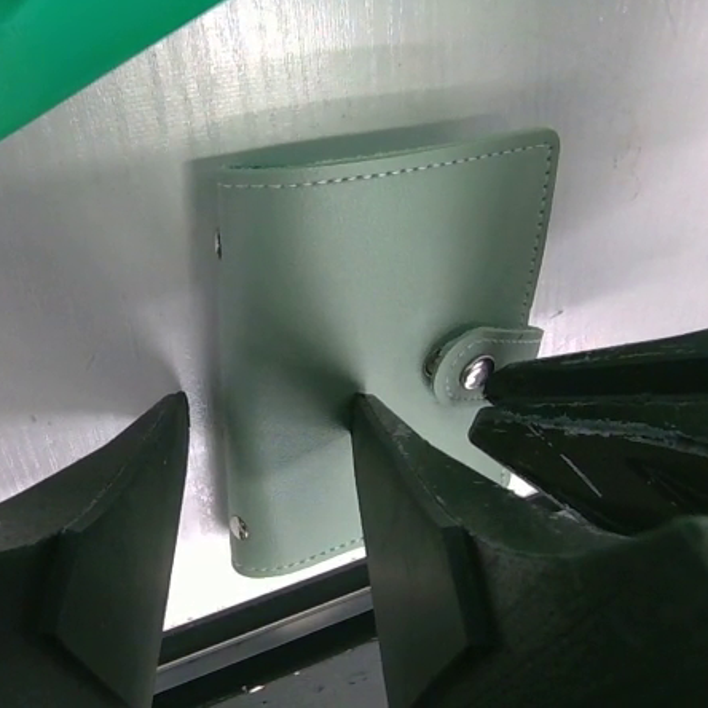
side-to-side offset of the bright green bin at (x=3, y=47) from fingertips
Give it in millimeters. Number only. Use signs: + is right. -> -27
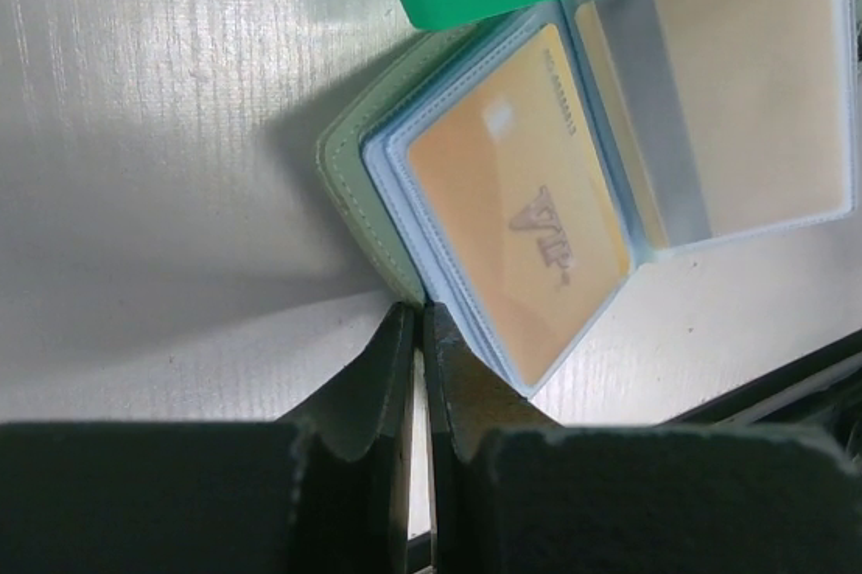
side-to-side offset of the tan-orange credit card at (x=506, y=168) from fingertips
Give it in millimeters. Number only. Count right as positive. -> 21
